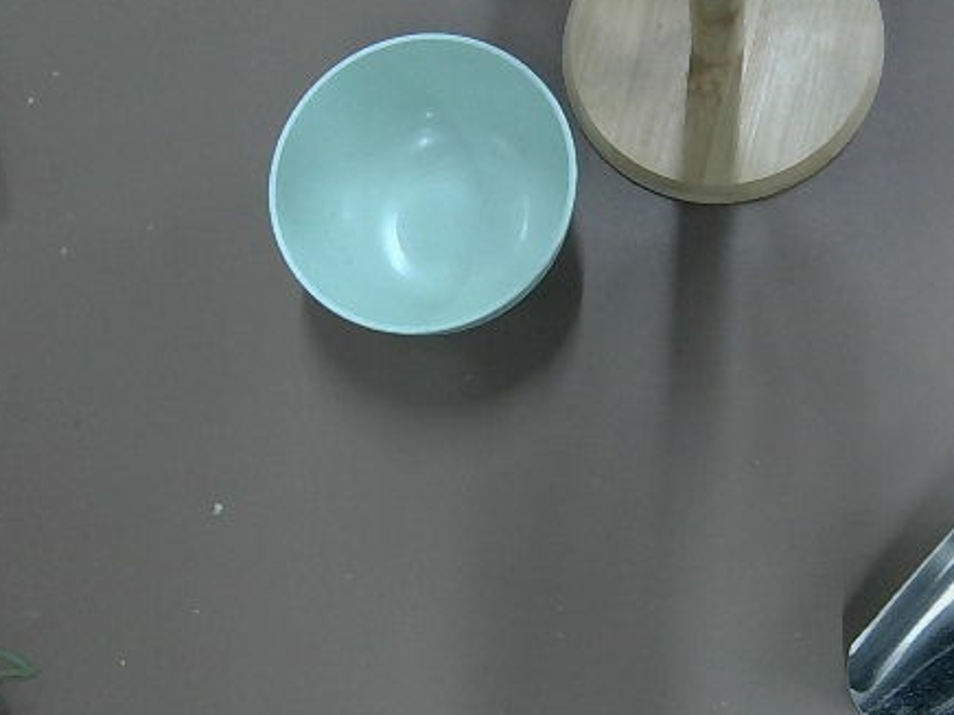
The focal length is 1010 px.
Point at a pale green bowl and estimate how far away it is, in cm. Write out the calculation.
Location: (423, 165)
Edge pixels: (270, 184), (574, 184)
Size in pixels = 574 - 270 = 304 px
Physical size ~ 13.2 cm
Depth = focal length * physical size / size in pixels = 1010 * 13.2 / 304 = 43.9 cm
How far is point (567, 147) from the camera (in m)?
0.427
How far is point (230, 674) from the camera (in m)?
0.469
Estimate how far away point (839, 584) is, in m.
0.444
